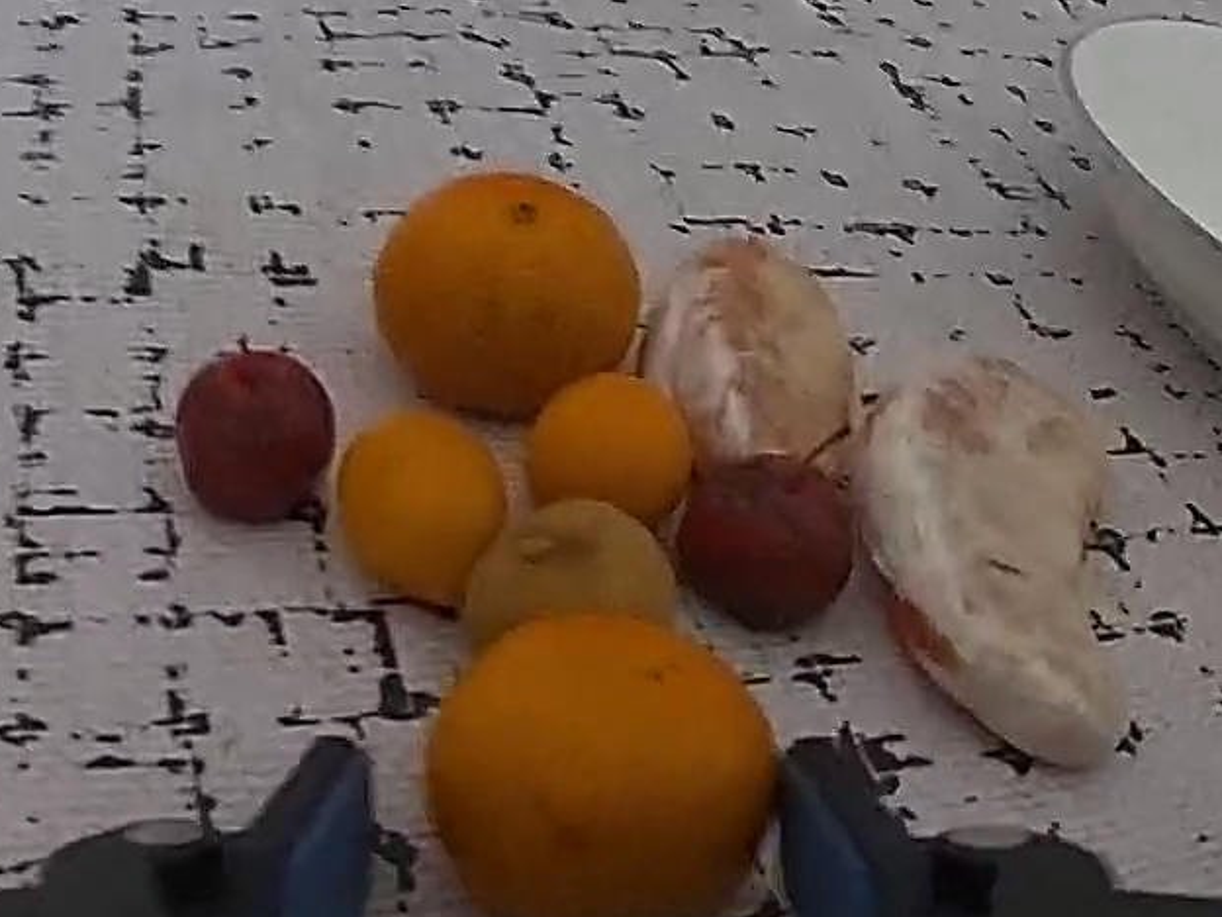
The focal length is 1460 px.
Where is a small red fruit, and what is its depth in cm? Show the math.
Position in the image: (255, 422)
Endpoints: (254, 349), (254, 522)
Span in pixels = 522 - 349 = 173 px
Real span ≈ 2.5 cm
Distance from the camera = focal length × real span / span in pixels = 1460 × 2.5 / 173 = 21.1 cm
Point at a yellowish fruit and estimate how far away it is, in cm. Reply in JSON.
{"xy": [592, 767], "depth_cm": 14.1}
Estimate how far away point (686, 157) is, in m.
0.320
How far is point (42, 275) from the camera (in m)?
0.239
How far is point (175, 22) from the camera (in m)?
0.340
